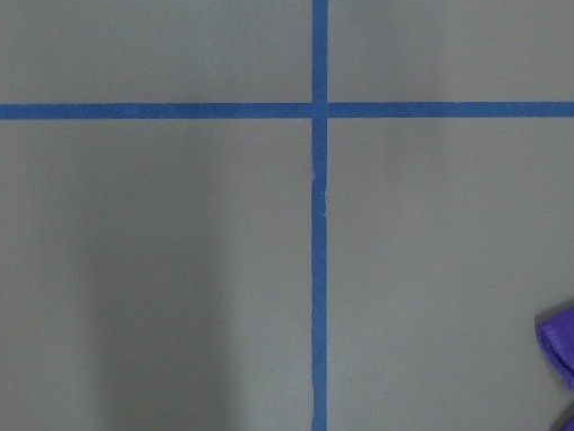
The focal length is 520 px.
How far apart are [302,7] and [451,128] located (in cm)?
12.2

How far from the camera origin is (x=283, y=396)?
343 mm

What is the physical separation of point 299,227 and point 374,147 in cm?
7.1

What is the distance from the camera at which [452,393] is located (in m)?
0.342

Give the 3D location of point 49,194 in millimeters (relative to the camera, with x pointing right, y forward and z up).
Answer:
(-153, 340, 14)

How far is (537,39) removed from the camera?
33.4 cm

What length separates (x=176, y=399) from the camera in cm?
34.3

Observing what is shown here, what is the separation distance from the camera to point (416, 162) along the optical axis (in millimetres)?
337

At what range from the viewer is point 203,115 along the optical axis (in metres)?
0.337

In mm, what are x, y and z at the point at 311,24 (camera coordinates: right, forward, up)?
(16, 335, 122)

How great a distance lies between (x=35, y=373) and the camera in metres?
0.344

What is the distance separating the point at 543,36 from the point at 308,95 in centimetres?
15.6

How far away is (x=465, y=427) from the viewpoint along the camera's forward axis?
34.3cm

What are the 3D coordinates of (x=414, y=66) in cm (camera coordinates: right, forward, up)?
(8.2, 33.5, 9.6)

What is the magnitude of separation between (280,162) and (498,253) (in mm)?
155

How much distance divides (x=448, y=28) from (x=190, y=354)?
0.880 ft

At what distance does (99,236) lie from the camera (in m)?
0.341

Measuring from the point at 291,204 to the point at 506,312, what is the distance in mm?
159
